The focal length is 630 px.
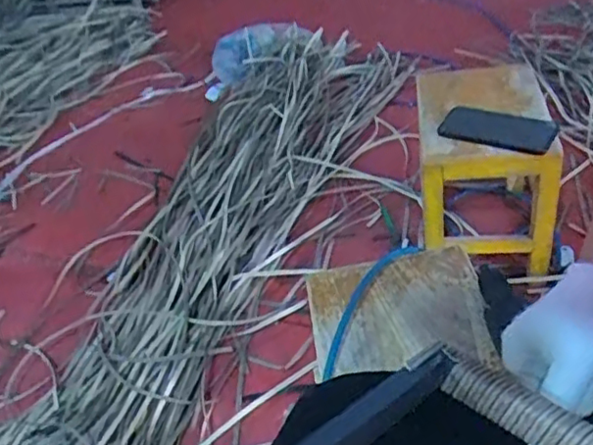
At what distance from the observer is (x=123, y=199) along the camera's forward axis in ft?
4.540

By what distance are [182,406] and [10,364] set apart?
0.329 m

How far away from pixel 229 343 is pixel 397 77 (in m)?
0.911

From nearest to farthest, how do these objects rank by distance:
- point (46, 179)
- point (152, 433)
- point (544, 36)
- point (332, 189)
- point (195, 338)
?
point (152, 433) → point (195, 338) → point (332, 189) → point (46, 179) → point (544, 36)

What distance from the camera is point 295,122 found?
1585 mm

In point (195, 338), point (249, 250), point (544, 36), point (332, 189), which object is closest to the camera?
point (195, 338)

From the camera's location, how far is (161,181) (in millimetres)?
1428

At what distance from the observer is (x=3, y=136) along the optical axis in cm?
159.4

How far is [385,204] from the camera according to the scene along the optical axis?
1283 mm

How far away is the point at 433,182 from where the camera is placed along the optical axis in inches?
37.70

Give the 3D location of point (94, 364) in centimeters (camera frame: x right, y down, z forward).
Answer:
(-32.4, 22.8, 101.1)

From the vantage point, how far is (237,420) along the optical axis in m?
0.929

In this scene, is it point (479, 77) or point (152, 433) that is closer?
point (152, 433)

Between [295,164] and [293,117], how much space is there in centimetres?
23.7

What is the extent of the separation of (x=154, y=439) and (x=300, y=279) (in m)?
0.371

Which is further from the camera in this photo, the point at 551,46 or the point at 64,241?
the point at 551,46

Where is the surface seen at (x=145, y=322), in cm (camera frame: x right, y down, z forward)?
(-25.6, 17.1, 106.9)

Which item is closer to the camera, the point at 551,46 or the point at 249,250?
the point at 249,250

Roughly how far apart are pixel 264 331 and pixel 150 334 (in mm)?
188

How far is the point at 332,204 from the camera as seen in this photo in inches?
51.17

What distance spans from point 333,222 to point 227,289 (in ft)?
0.881

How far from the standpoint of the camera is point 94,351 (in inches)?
40.72

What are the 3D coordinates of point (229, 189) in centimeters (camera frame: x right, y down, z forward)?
(-14.6, -7.2, 138.1)
